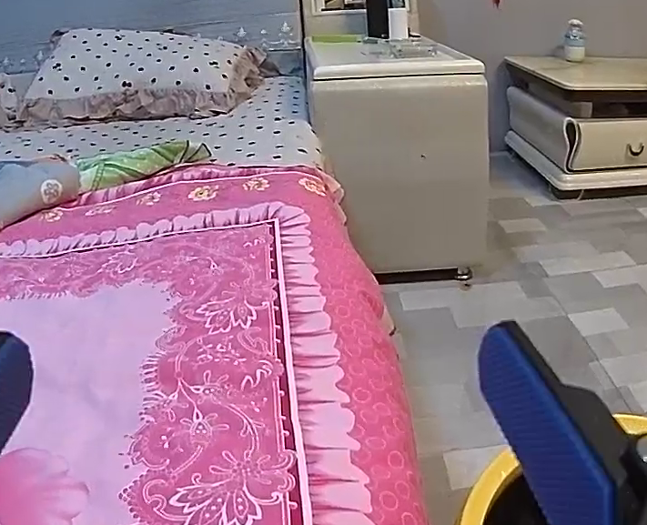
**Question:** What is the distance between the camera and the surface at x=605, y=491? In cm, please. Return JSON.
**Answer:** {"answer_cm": 7.3}

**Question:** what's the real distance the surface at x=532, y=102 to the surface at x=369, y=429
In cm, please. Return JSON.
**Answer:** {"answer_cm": 209.1}

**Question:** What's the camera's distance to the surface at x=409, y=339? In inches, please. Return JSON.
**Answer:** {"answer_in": 53.3}

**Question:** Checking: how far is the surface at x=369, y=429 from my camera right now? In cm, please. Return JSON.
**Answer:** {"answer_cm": 42.3}

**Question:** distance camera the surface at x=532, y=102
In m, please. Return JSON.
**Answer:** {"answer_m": 2.169}

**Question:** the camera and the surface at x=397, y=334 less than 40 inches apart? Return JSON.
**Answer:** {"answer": false}

